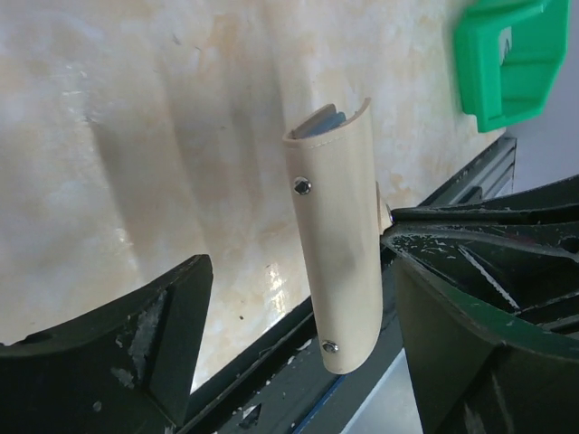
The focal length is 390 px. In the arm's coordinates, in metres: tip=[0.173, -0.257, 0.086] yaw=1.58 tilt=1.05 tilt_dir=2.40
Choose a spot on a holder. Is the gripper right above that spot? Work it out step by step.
Holder: at (335, 245)
Where the gripper would land: (185, 238)
Error right in the image: about 0.008 m
Error up in the image: about 0.009 m
Image right, in the arm's axes = (cos(yaw), sin(yaw)) = (cos(1.58), sin(1.58)) = (-0.009, 1.000)
Image up, in the arm's axes = (-sin(yaw), cos(yaw)) = (-1.000, -0.009)
Move = error right * image right + error up * image up = 0.008 * (-0.009, 1.000) + 0.009 * (-1.000, -0.009) = (-0.009, 0.008) m
Target = tip + move = (0.173, -0.257) + (-0.009, 0.008) = (0.164, -0.249) m
Distance to move = sqrt((-0.009)^2 + 0.008^2) = 0.012 m
Lined up (within 0.02 m)? 0.012 < 0.02, so yes
